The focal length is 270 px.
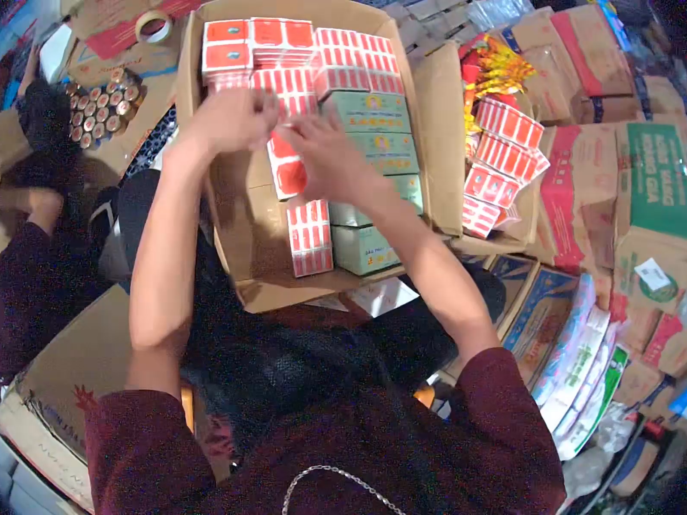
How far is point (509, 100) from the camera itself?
410 millimetres

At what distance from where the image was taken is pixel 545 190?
21.08 inches

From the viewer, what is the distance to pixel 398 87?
0.395 m

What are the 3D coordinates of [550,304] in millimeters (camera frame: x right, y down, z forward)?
(666, 147, 646)

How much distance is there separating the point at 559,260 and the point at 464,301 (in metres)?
0.684

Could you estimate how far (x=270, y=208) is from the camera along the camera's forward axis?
47.5 cm

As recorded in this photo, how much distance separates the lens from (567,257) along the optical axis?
627 mm

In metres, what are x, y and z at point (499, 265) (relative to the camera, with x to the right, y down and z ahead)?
(0.581, 0.029, 0.863)

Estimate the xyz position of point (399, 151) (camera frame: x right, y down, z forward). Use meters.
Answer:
(0.094, -0.177, 0.411)

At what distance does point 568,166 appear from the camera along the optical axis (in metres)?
0.497

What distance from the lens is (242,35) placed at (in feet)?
0.938

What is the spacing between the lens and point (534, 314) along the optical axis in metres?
0.679

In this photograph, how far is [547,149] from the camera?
22.76 inches
